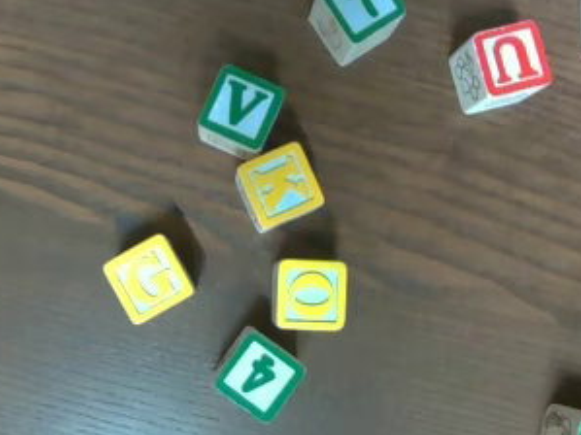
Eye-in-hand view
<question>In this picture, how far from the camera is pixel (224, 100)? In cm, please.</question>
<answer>27.7 centimetres</answer>
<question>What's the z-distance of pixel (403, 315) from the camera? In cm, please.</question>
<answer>30.8 centimetres</answer>
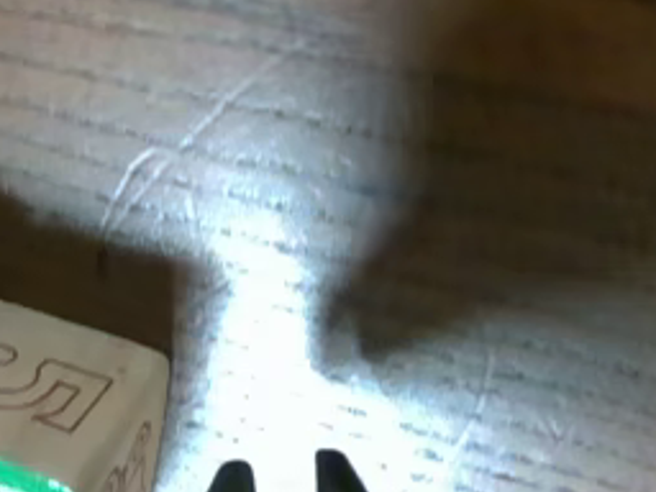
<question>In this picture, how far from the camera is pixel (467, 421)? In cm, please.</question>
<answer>11.1 centimetres</answer>
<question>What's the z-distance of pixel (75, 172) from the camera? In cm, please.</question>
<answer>10.9 centimetres</answer>
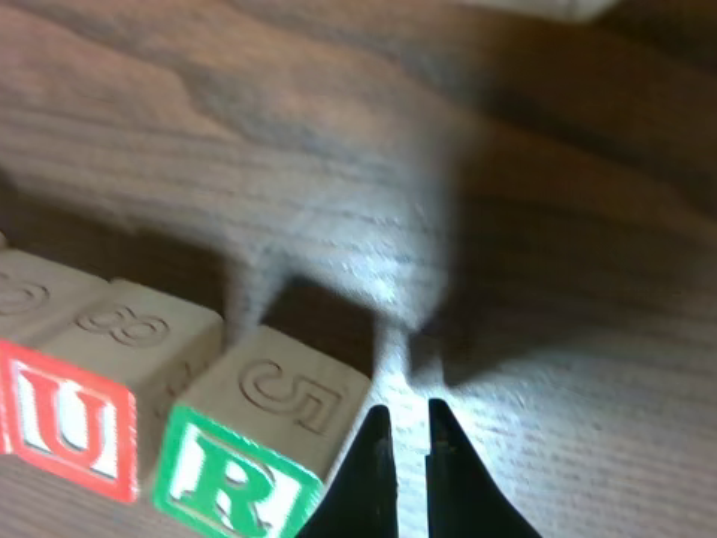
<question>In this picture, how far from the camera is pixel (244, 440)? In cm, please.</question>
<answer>8.5 centimetres</answer>
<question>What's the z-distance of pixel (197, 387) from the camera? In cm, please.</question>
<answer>9.3 centimetres</answer>
